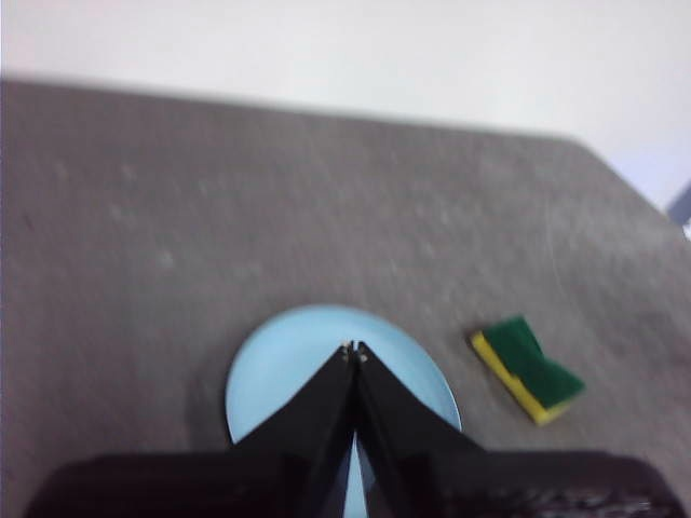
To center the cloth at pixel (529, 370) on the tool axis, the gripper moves 7 inches right and 8 inches down.
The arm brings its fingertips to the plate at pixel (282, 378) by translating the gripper 2 inches left, 7 inches down and 10 inches forward.
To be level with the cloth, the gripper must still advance 12 inches.
